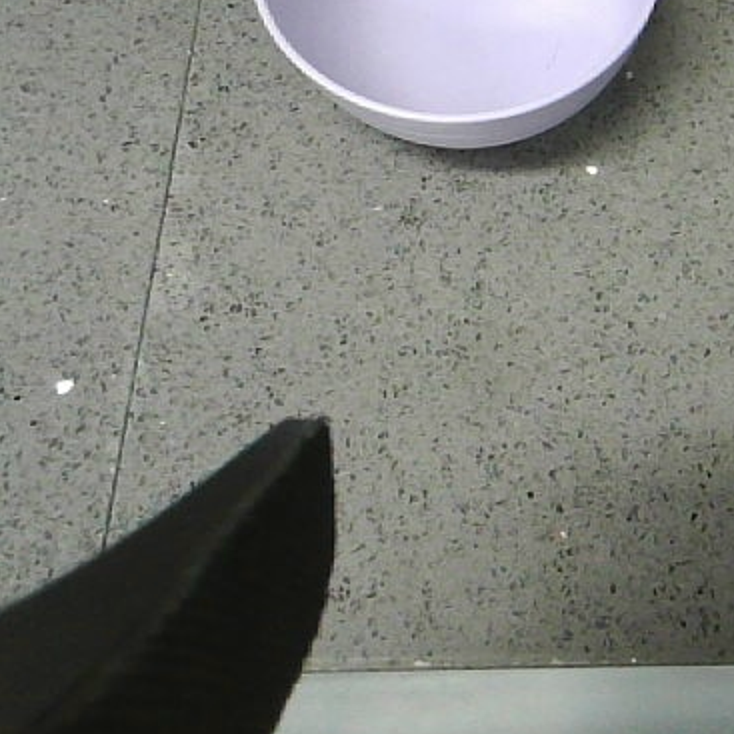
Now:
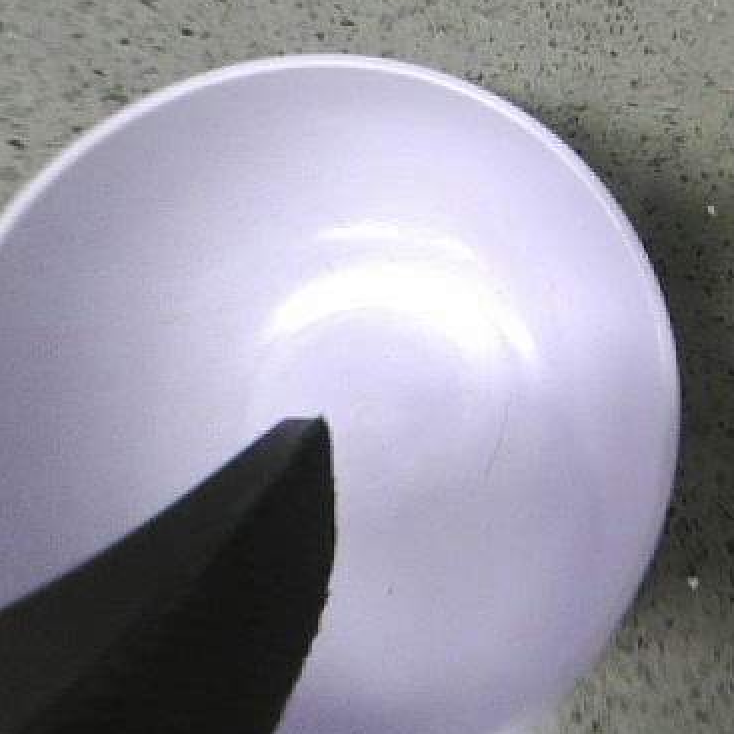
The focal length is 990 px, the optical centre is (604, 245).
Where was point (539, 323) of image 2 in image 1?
out of view
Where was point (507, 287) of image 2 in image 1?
out of view
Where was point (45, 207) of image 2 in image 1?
out of view
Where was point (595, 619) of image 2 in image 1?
[610, 55]
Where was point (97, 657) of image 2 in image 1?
on the gripper
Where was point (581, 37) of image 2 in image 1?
out of view
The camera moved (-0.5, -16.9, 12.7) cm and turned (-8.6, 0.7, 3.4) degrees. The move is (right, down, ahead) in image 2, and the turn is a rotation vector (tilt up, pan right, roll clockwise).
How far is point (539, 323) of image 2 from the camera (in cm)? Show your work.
Match in image 1: out of view, so can't triangulate
Estimated depth ≈ 22.1 cm
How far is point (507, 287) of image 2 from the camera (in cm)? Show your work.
Match in image 1: out of view, so can't triangulate
Estimated depth ≈ 22.5 cm
